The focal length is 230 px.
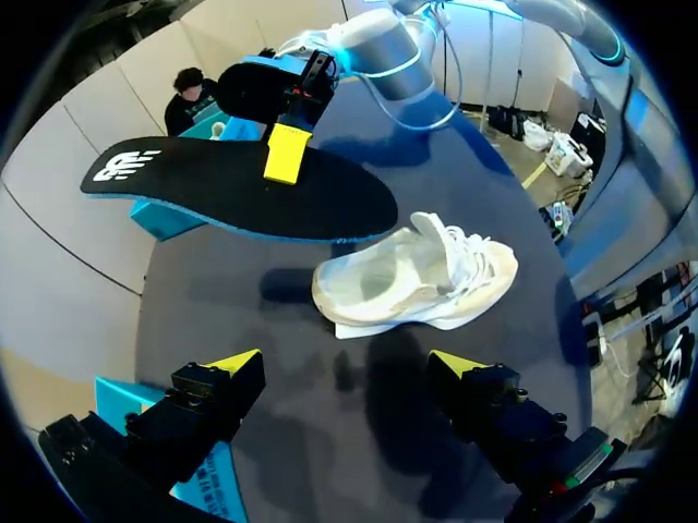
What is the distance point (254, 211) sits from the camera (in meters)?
0.116

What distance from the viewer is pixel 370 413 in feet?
0.878

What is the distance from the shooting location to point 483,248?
0.848ft

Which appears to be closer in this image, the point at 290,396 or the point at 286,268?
the point at 290,396

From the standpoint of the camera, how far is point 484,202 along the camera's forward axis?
377mm

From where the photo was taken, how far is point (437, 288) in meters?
0.226

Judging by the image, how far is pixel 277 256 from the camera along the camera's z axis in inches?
15.89

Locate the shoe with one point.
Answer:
(420, 278)

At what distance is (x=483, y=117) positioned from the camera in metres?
1.329

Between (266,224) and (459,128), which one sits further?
(459,128)

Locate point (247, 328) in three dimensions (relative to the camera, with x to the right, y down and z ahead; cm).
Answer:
(-16.8, 10.4, 35.4)

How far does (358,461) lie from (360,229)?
309mm

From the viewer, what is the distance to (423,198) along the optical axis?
403 mm

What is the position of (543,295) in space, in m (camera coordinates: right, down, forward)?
(0.329, 0.048, 0.280)

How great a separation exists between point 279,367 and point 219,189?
28.6 centimetres

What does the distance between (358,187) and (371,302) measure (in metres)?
0.131

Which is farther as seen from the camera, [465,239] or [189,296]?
[189,296]

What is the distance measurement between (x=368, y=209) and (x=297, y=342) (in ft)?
0.812
